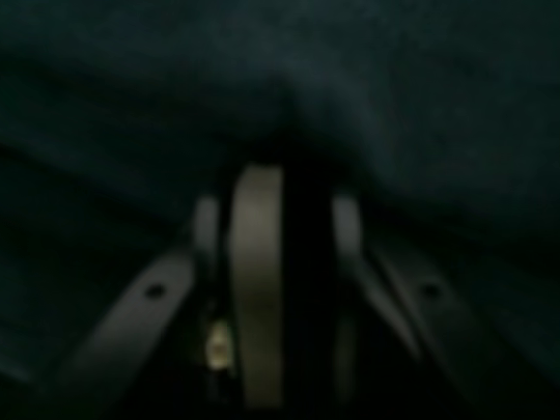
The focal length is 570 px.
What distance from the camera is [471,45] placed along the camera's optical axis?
10.1 centimetres

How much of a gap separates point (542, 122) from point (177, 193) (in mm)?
71

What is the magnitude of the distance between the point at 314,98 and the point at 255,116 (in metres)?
0.012

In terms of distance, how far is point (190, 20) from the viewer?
10.9 cm

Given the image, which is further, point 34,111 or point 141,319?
point 34,111

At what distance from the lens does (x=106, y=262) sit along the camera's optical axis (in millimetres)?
126

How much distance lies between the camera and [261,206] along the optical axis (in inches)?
3.74

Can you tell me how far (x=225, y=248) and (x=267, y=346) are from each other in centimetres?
1.9

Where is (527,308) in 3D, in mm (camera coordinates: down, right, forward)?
(18, 46, 104)

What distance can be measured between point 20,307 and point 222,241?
0.062 m

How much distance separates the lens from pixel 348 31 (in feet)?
0.352

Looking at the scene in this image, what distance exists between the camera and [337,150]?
108mm

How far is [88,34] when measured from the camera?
4.45 inches

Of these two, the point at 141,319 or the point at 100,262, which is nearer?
the point at 141,319

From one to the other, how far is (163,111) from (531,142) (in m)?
0.070

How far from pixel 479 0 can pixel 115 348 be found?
8.1 centimetres

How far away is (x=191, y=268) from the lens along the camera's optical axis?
0.088 m

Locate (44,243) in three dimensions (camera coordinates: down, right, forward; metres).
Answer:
(0.008, -0.053, 0.130)

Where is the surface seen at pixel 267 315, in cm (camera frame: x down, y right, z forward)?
(1.8, -0.2, 9.6)

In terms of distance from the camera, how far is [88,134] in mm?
121
